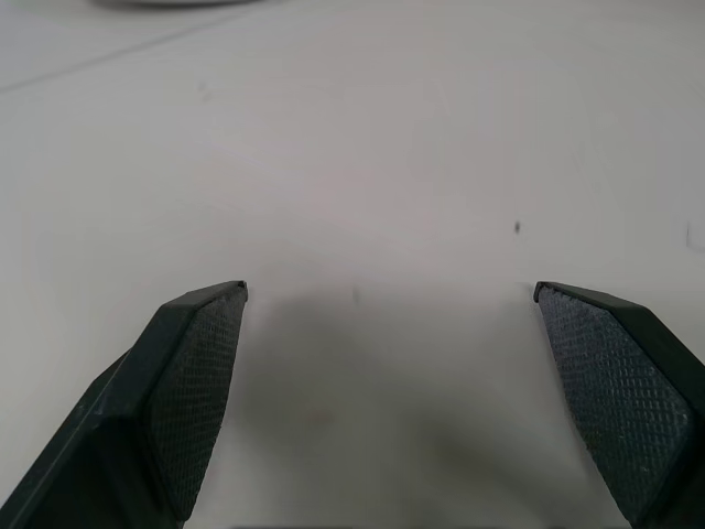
The camera's distance to the surface at (217, 337) comes out to 8 cm.
Of the two, the surface at (516, 363) and the surface at (170, 459), the one nearest the camera is the surface at (170, 459).
The z-distance from the camera to the surface at (466, 389) is 9 cm.
